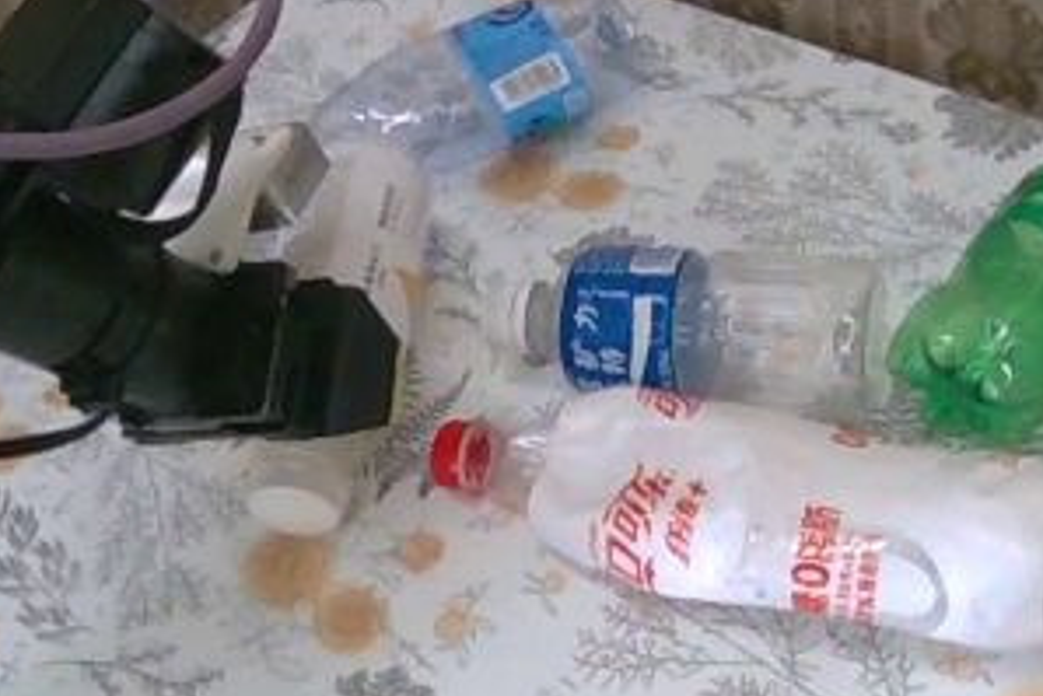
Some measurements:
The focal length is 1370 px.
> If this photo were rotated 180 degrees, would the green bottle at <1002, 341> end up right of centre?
no
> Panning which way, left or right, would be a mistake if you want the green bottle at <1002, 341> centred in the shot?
left
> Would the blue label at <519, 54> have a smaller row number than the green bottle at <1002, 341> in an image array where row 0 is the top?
yes
